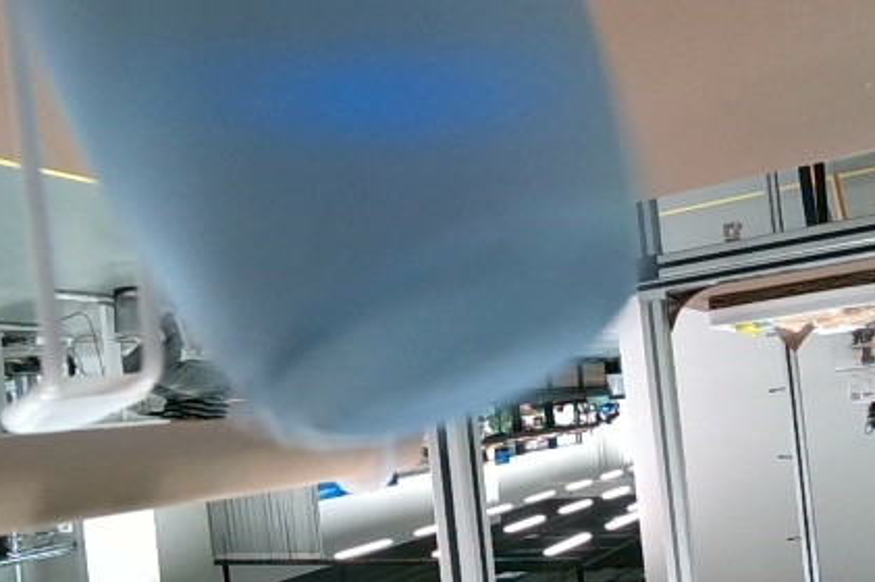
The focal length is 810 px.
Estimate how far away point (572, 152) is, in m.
0.116
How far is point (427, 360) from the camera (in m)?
0.109
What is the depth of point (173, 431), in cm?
13.1
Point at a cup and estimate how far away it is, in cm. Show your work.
Position in the image: (327, 173)
Endpoints: (107, 190), (599, 56)
Size in the image = √((599 - 107)² + (190 - 56)²) = 510 px
Real size ≈ 7.2 cm
Distance = focal length · real size / size in the image = 810 · 7.2 / 510 = 11.4 cm
